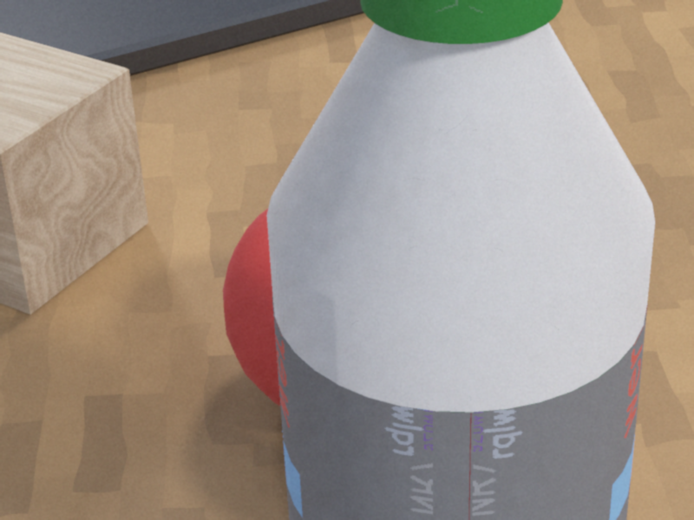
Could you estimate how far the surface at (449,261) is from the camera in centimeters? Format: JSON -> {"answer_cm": 22.3}
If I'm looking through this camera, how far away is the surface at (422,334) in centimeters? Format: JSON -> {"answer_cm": 22.6}
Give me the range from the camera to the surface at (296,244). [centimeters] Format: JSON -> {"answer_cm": 23.6}
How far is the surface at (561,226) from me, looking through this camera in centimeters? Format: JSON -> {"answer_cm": 22.5}
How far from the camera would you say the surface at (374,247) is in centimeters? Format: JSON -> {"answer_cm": 22.6}
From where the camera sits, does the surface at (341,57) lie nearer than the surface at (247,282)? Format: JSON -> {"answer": false}
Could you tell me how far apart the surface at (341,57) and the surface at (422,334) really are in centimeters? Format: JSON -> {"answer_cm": 33.0}
